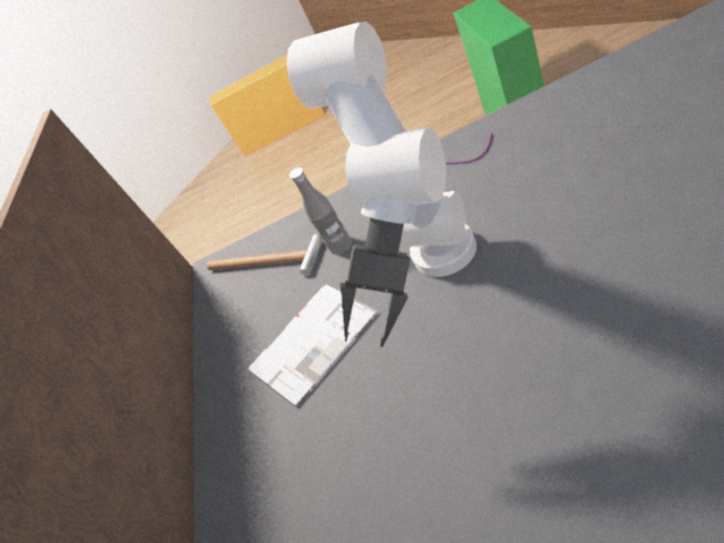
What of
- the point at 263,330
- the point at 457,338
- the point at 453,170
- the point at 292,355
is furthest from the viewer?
the point at 453,170

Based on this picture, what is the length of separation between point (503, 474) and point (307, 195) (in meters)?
0.70

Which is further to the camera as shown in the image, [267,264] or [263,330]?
[267,264]

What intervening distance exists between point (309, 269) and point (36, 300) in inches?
22.96

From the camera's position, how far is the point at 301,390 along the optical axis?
1146 mm

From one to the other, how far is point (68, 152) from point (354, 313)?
71.0 centimetres

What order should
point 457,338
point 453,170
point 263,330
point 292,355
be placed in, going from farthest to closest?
1. point 453,170
2. point 263,330
3. point 292,355
4. point 457,338

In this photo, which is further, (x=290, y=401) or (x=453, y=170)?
(x=453, y=170)

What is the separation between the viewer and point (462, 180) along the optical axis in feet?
4.55

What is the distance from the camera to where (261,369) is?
1.23m

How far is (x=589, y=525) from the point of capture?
0.80 meters

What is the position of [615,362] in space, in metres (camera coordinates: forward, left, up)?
(0.936, -0.405, -0.145)

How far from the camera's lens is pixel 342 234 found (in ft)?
4.46

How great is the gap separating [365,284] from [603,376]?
407 millimetres

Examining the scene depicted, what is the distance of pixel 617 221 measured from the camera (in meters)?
1.12

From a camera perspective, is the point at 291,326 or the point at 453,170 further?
the point at 453,170

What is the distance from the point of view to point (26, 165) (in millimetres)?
1096

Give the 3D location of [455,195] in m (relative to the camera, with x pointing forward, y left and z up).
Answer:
(1.153, -0.183, 0.150)

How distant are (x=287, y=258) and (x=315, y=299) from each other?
0.552ft

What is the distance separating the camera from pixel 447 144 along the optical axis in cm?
150.7

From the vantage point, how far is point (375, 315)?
47.53 inches

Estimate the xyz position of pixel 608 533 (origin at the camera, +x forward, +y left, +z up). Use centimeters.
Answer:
(78.3, -32.8, -34.9)

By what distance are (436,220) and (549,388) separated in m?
0.37
